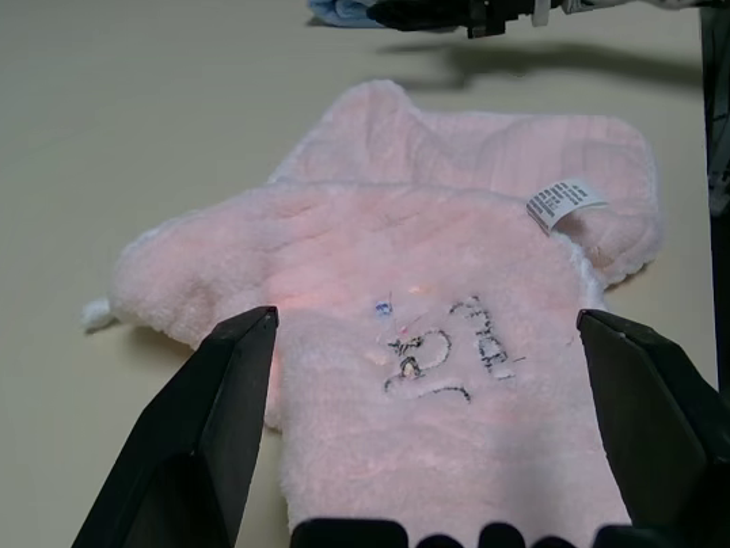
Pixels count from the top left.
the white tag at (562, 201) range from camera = 20.8 cm.
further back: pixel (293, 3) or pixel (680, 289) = Pixel (293, 3).
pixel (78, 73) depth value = 52.2 cm.
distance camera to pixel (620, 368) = 9.7 cm.
